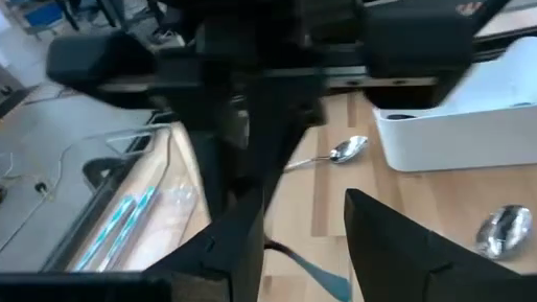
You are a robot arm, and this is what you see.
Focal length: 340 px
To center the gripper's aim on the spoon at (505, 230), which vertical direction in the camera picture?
I'd say down.
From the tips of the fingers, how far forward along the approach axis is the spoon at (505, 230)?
15.1 centimetres along the approach axis.
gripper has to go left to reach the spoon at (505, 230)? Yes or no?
No.
